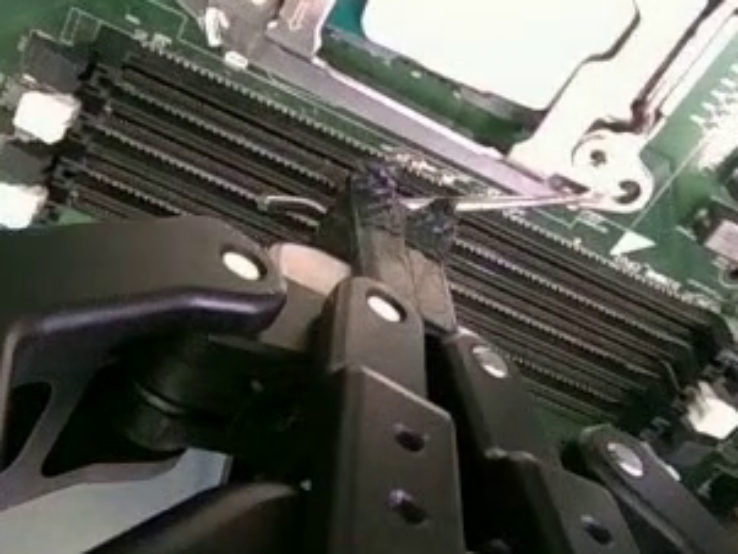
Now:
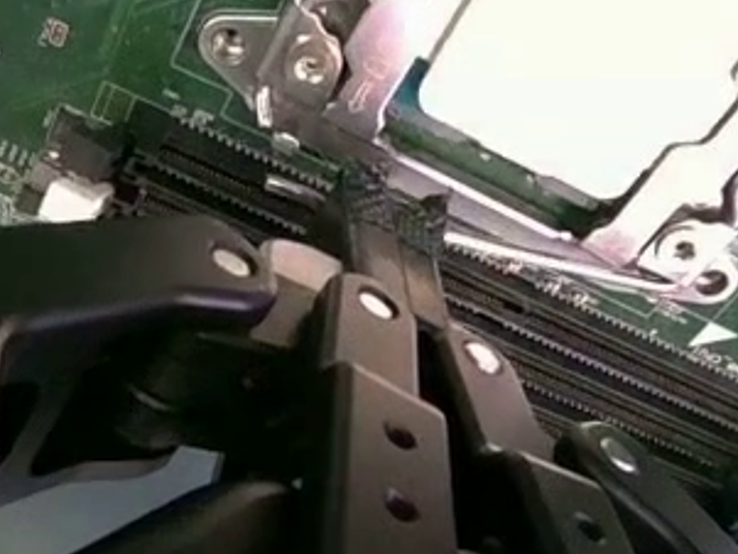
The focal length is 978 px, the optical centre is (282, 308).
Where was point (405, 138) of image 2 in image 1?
[342, 58]
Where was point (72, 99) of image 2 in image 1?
[43, 24]
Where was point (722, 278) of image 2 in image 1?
[635, 187]
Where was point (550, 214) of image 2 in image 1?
[476, 128]
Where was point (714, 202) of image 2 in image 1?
[625, 115]
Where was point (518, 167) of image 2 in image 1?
[447, 83]
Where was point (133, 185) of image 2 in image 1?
[98, 97]
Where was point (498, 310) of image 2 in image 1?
hidden
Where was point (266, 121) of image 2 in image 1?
[215, 40]
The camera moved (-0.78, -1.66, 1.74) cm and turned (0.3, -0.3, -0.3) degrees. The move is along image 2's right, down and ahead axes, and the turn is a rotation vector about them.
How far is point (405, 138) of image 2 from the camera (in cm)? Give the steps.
Match in image 1: (342, 58)
Lens distortion: small
Corrected for the turn = (342, 58) rotated by (-0.3, 0.3, 0.3) degrees = (348, 64)
Shift in y = 64 - 138 = -74 px
Pixels from centre = 64 - 308 = -244 px
Depth = (focal length · move down - pixels from centre · move ahead) / shift = (978 · (-1.66) - (-244) · 1.74) / (-74) = (-1623.48 - (-424.56)) / (-74) = -1198.92 / (-74) = 16.2 cm
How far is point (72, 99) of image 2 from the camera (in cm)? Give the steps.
Match in image 1: (43, 24)
Lens distortion: small
Corrected for the turn = (43, 24) rotated by (-0.3, 0.3, 0.3) degrees = (50, 29)
Shift in y = 29 - 99 = -70 px
Pixels from centre = 29 - 308 = -279 px
Depth = (focal length · move down - pixels from centre · move ahead) / shift = (978 · (-1.66) - (-279) · 1.74) / (-70) = (-1623.48 - (-485.46)) / (-70) = -1138.02 / (-70) = 16.3 cm
